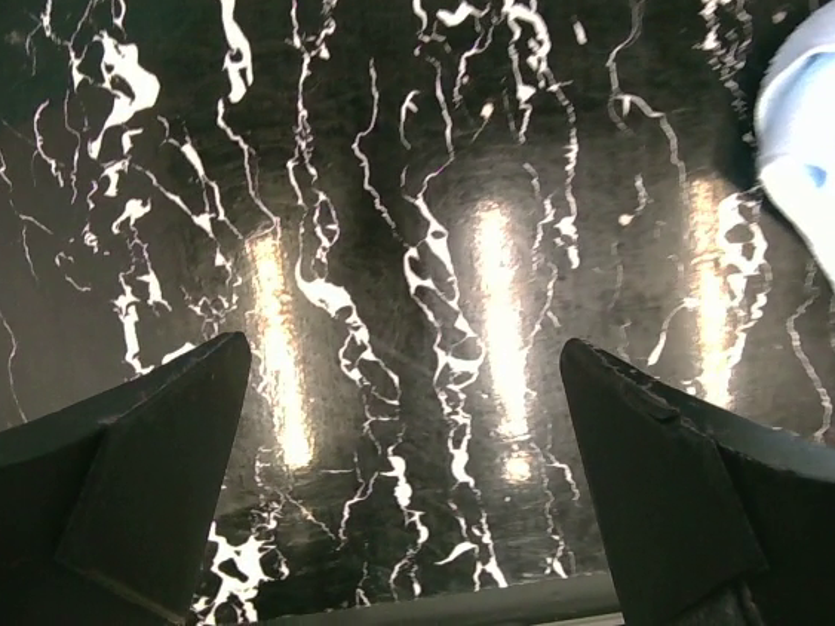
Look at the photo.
The distance separating the towel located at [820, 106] from the fingertips is 250 millimeters.
